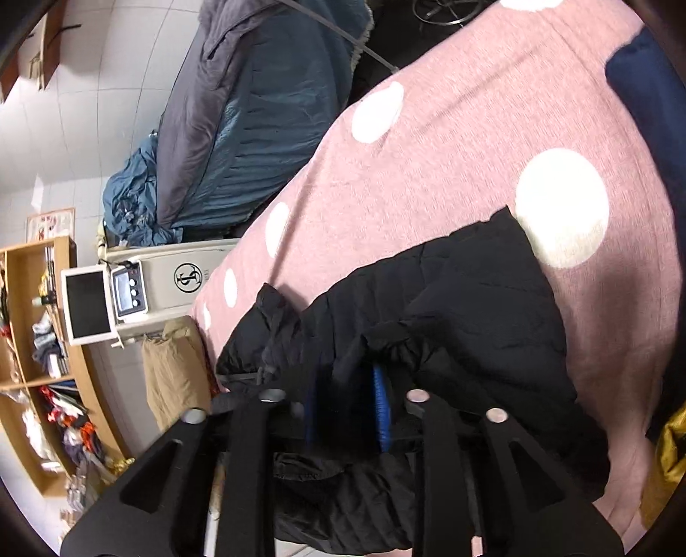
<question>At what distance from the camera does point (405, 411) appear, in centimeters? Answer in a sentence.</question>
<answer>From the lens, point (405, 411) is about 7.2cm away.</answer>
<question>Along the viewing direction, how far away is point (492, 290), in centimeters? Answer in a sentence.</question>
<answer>The camera is separated from point (492, 290) by 12.6cm.</answer>
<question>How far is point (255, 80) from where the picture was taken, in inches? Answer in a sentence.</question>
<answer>Looking through the camera, point (255, 80) is about 19.6in away.</answer>
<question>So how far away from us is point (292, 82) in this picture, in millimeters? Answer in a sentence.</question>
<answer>In camera coordinates, point (292, 82) has a depth of 550mm.</answer>
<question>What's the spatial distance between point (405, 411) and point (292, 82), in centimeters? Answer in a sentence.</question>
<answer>The distance separating point (405, 411) and point (292, 82) is roughly 76.0cm.</answer>
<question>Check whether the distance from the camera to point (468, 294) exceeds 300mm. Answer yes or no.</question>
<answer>no</answer>
